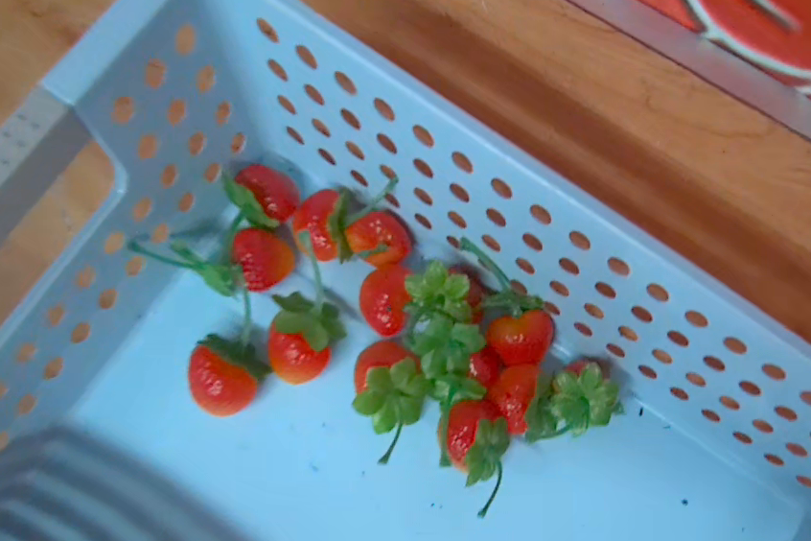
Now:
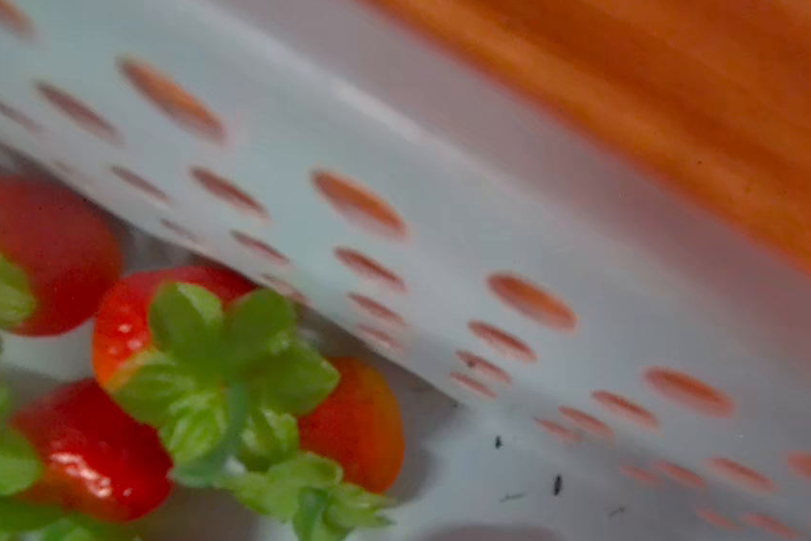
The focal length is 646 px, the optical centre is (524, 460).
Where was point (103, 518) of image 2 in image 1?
[475, 386]
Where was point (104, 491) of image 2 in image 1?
[482, 369]
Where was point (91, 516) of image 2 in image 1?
[474, 380]
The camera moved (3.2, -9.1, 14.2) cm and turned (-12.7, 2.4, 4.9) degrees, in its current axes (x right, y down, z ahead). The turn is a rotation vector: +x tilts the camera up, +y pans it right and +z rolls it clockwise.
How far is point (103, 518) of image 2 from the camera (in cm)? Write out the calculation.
Same point in image 1: (475, 386)
Lens distortion: small
Without the rotation = (475, 386) rotated by (12.7, -2.4, -4.9) degrees = (431, 240)
Parallax in x = 431 − 103 = 328 px
Pixels from centre = 431 − 524 = -93 px
Depth = (focal length × move right − pixels from centre × move ahead) / parallax = (646 × 3.2 − (-93) × 14.2) / 328 = (2067.2 − (-1320.6)) / 328 = 3387.8 / 328 = 10.3 cm
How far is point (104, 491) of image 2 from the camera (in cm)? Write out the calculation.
Same point in image 1: (482, 369)
Lens distortion: small
Without the rotation = (482, 369) rotated by (12.7, -2.4, -4.9) degrees = (437, 221)
Parallax in x = 437 − 104 = 333 px
Pixels from centre = 437 − 524 = -87 px
Depth = (focal length × move right − pixels from centre × move ahead) / parallax = (646 × 3.2 − (-87) × 14.2) / 333 = (2067.2 − (-1235.4)) / 333 = 3302.6 / 333 = 9.9 cm
